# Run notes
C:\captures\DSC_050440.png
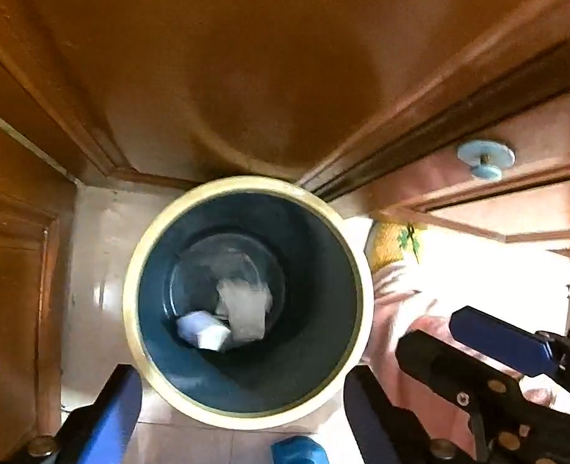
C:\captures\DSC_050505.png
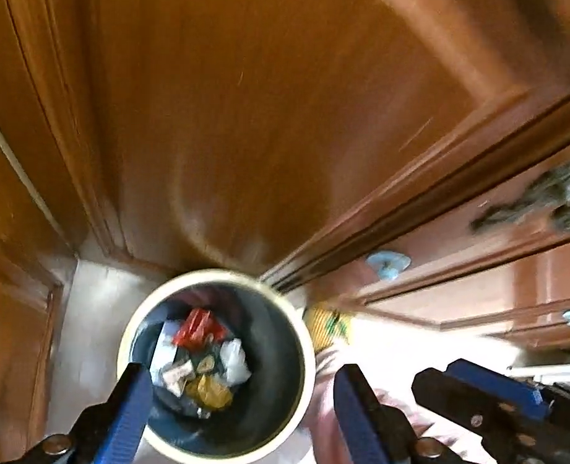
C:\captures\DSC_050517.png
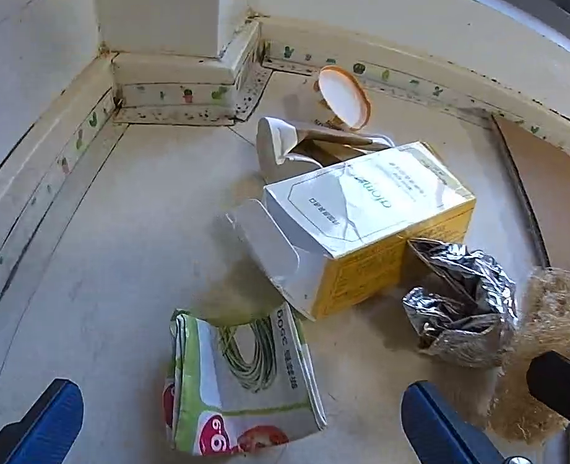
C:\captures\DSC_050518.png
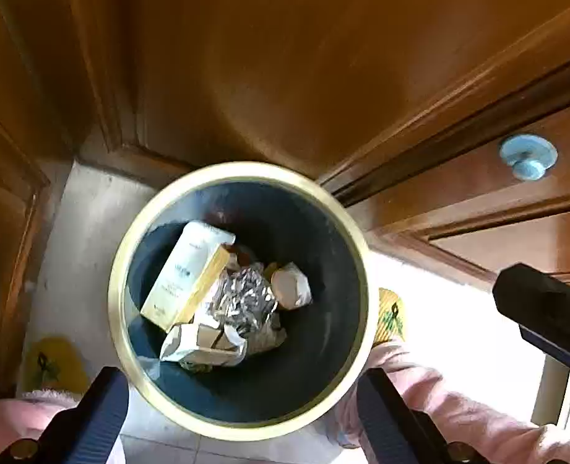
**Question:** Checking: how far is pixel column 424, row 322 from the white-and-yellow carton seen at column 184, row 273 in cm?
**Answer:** 44.2 centimetres.

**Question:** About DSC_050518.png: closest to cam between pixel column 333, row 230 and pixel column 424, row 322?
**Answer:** Pixel column 333, row 230.

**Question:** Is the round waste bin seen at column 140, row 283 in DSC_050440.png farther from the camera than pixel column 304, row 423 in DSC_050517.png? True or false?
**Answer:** True.

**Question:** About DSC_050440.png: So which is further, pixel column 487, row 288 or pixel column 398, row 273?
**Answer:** Pixel column 487, row 288.

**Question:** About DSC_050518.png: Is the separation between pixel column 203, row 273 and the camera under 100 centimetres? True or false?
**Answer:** True.

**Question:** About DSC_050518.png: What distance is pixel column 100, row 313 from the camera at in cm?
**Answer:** 46.5 centimetres.

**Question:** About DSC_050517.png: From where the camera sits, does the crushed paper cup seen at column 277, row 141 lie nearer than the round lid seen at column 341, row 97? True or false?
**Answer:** True.

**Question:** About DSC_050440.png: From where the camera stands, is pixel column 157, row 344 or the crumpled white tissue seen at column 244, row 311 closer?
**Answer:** Pixel column 157, row 344.

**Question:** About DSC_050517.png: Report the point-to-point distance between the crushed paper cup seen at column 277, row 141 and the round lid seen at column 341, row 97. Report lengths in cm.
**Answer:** 8.6 centimetres.

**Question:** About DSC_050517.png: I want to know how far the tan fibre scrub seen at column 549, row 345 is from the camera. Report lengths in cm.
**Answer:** 11.5 centimetres.

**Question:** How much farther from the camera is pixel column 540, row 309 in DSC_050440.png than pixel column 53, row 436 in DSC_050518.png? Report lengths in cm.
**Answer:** 66.6 centimetres.

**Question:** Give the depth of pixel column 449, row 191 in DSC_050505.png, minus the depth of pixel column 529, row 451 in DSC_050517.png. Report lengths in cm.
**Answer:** 6.8 centimetres.

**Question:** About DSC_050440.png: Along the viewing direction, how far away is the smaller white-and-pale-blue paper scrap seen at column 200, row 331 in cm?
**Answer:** 49.0 centimetres.

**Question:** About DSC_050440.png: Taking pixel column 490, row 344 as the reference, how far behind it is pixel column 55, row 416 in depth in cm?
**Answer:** 26.2 centimetres.

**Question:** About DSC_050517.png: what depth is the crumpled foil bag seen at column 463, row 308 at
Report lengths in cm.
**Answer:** 15.2 centimetres.

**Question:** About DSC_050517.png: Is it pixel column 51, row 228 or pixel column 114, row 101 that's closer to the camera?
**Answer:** Pixel column 51, row 228.

